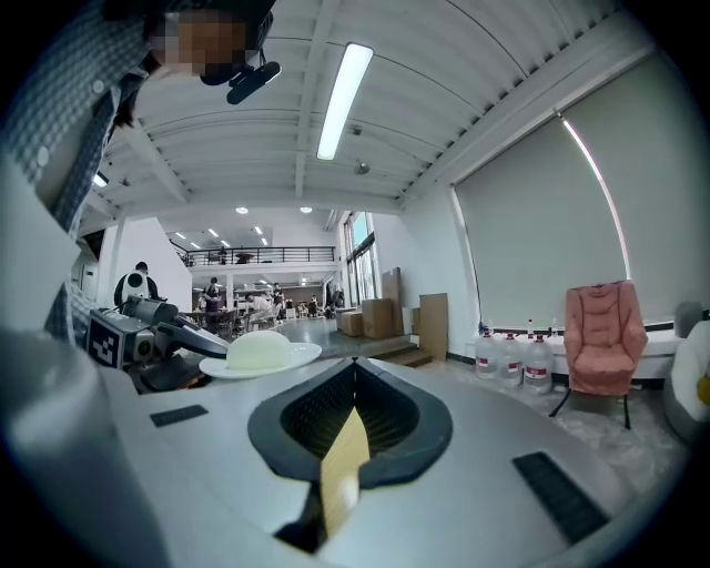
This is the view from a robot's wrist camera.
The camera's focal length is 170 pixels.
Between the spot at (503, 217) and the spot at (340, 282), the more distant from the lens is the spot at (340, 282).
Between the spot at (314, 172) and the spot at (391, 257), the more distant from the lens is the spot at (391, 257).
The distance from the camera to the spot at (442, 233) is 2.2m.
The real-world distance between the spot at (391, 257) and the spot at (503, 217) is approximately 2.2m.
Looking through the camera, the spot at (427, 330) is about 2.4m away.
The distance between the lens and the spot at (437, 351) is 2.1m.
